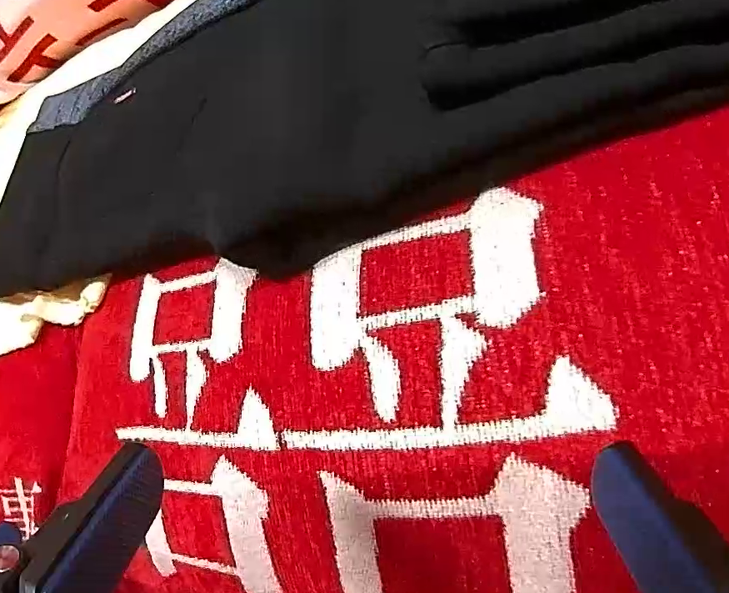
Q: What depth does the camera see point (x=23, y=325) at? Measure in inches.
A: Around 12.0 in.
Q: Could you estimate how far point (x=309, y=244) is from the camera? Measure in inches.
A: 7.2 in.
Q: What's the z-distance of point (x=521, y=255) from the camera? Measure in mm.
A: Around 153 mm.
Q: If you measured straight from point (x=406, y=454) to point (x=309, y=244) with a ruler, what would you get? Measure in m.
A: Roughly 0.079 m.
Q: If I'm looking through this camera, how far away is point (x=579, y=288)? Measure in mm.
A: 142 mm.
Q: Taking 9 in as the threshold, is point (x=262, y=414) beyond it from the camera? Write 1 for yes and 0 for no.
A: 0
